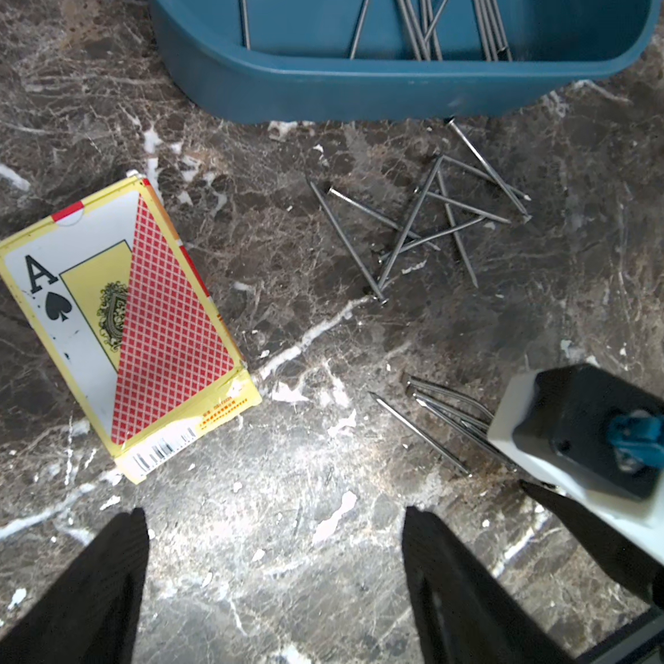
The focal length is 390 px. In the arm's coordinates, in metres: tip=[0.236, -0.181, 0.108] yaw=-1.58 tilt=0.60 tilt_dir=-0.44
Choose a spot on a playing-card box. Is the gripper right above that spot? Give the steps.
Playing-card box: pixel (123, 315)
Spot straight below the gripper: (222, 436)
Offset right in the image ≈ -0.044 m
Offset up in the image ≈ 0.053 m
Image right, in the arm's axes = (cos(yaw), sin(yaw)) = (cos(-1.58), sin(-1.58)) = (-0.009, -1.000)
Image up, in the arm's axes = (-sin(yaw), cos(yaw)) = (1.000, -0.009)
Move = offset right * image right + offset up * image up = -0.044 * (-0.009, -1.000) + 0.053 * (1.000, -0.009) = (0.053, 0.044) m
Target = tip + move = (0.236, -0.181) + (0.053, 0.044) = (0.289, -0.137) m
Length of the move = sqrt(0.053^2 + 0.044^2) = 0.069 m
Lined up (within 0.02 m)? 0.069 >= 0.02, so no
